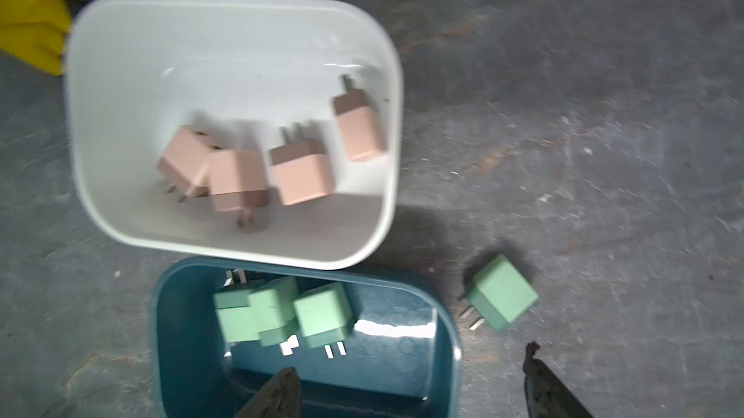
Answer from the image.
Prompt: Counting everything to the gripper's right as seen by the camera, is the mint green plug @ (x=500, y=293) one of the things counted?
Response: yes

Prompt: If the mint green plug were slid right in the camera's view with the gripper held still, would the two get closer?
Response: no

